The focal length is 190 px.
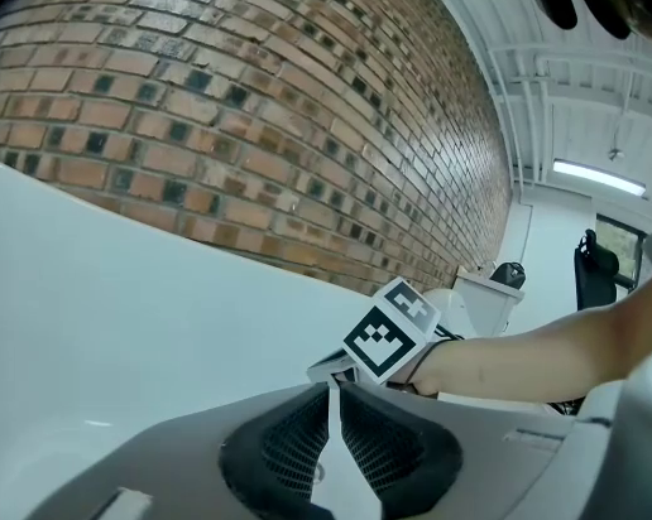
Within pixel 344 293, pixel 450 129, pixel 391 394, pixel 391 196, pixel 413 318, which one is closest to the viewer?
pixel 391 394

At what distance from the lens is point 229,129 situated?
1.119 ft

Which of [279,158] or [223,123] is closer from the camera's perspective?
[223,123]

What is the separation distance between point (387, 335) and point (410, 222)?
0.710 metres

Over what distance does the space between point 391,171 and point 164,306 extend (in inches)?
29.12

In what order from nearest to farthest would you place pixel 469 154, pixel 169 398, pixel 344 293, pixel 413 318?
pixel 413 318, pixel 169 398, pixel 344 293, pixel 469 154

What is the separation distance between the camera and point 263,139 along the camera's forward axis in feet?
1.266

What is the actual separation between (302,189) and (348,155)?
17.8 cm

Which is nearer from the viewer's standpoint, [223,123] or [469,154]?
[223,123]

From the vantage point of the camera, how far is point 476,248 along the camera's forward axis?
4.774ft

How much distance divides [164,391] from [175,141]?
19.73 inches

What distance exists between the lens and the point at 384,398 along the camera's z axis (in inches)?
2.87

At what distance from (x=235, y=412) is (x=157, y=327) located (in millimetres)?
360

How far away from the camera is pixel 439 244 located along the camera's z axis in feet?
3.174

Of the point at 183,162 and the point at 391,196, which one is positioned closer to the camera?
the point at 183,162

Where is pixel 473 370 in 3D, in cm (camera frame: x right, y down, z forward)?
(14.5, 10.5, 14.0)

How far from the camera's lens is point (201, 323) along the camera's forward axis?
0.332 m

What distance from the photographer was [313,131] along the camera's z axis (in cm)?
44.4

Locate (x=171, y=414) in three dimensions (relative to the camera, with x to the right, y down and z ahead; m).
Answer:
(-0.333, 0.319, 0.259)

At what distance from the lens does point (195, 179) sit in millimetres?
334

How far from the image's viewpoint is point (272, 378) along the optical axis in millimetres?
427

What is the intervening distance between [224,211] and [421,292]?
1.016 meters

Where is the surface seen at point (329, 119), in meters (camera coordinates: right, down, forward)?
(0.008, -0.376, 0.454)
